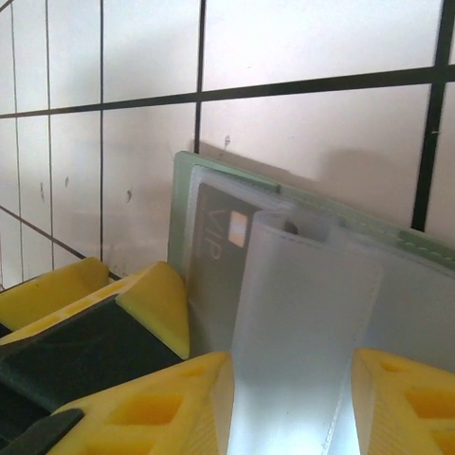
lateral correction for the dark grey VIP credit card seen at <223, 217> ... Left.
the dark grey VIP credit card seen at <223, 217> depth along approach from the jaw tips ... 5.6 cm.
